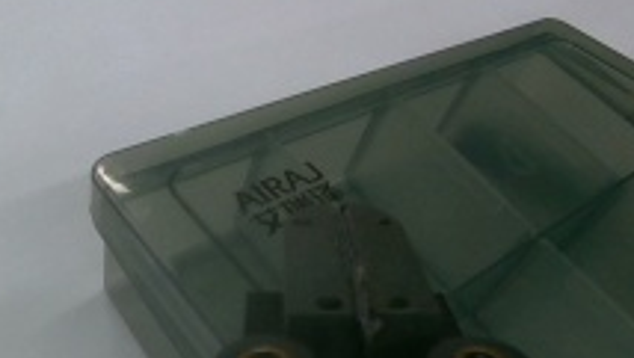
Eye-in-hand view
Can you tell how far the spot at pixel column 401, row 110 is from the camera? ~7.9 in
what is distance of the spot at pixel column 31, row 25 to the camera ~9.5 in
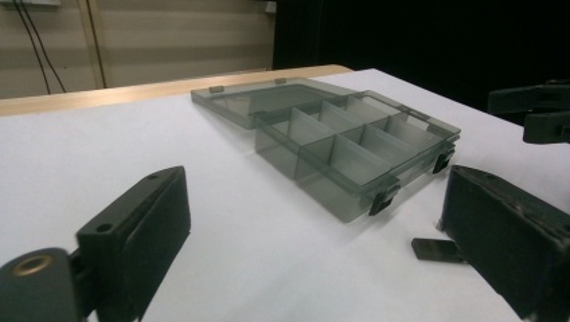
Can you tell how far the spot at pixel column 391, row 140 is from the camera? ~11.3 in
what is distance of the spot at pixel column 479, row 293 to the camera ~7.9 in
